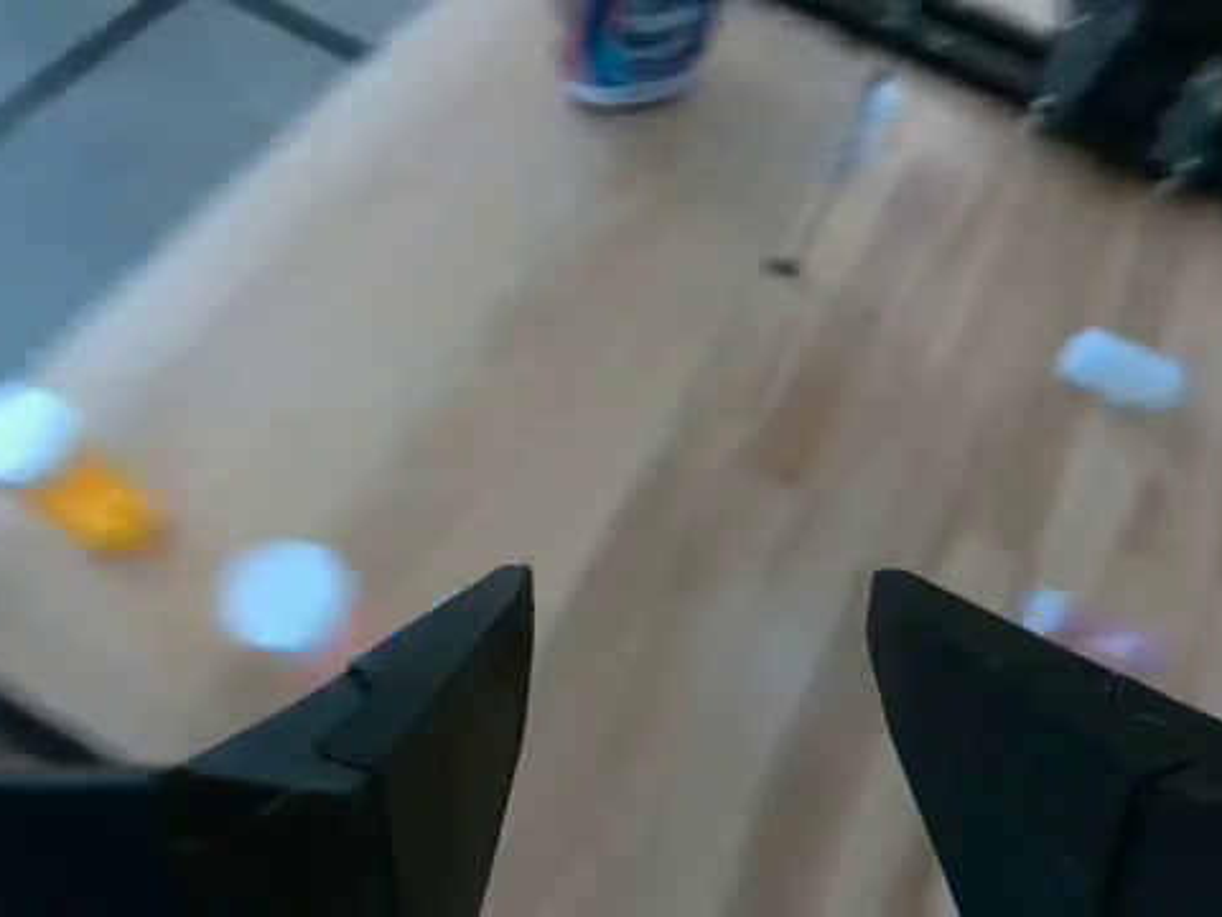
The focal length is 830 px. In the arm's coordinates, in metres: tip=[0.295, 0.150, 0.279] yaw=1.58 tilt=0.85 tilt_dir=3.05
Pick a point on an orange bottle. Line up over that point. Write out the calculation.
Orange bottle: at (11, 429)
Spot straight below the gripper: (597, 820)
Error right in the image ≈ -0.157 m
Error up in the image ≈ 0.068 m
Image right, in the arm's axes = (cos(yaw), sin(yaw)) = (cos(1.58), sin(1.58)) = (-0.009, 1.000)
Image up, in the arm's axes = (-sin(yaw), cos(yaw)) = (-1.000, -0.009)
Move = error right * image right + error up * image up = -0.157 * (-0.009, 1.000) + 0.068 * (-1.000, -0.009) = (-0.067, -0.158) m
Target = tip + move = (0.295, 0.150) + (-0.067, -0.158) = (0.228, -0.008) m
Length of the move = sqrt((-0.067)^2 + (-0.158)^2) = 0.172 m
Lined up before the move (within 0.02 m)? 0.172 >= 0.02, so no
